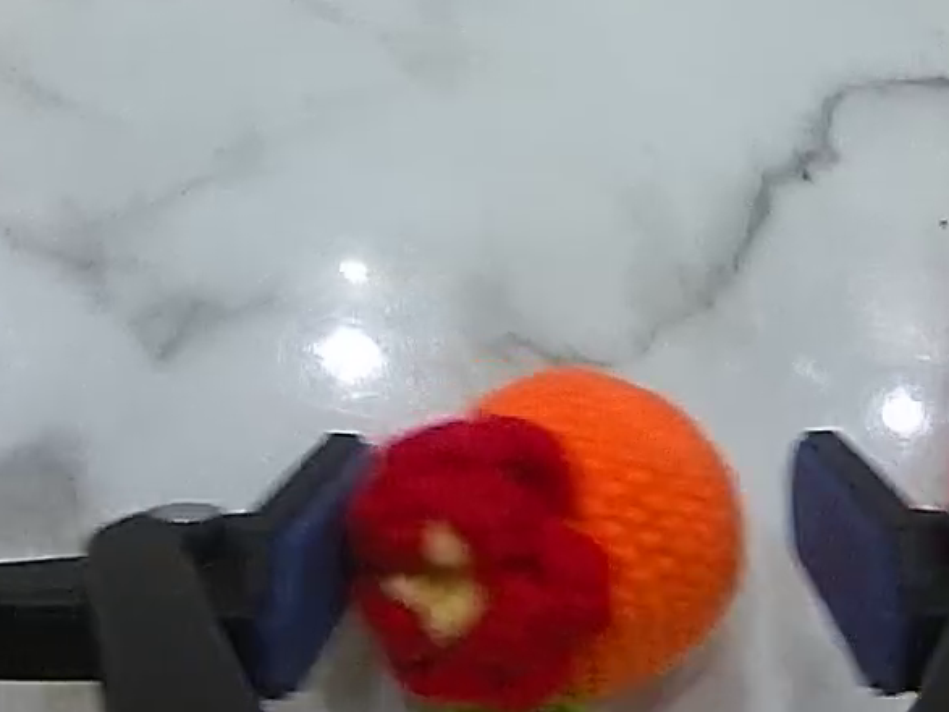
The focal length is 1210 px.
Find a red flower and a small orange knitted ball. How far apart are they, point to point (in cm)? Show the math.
Red flower: pixel (482, 588), depth ~ 11.8 cm
Small orange knitted ball: pixel (652, 484), depth ~ 13.5 cm
Offset across the image ~ 1.9 cm
Depth offset = 13.5 - 11.8 = 1.7 cm
Straight-line distance = sqrt(offset across the image**2 + depth offset**2) = sqrt(1.9**2 + 1.7**2) = 2.5 cm
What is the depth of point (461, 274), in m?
0.20
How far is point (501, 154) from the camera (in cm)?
22.3
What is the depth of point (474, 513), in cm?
12.0
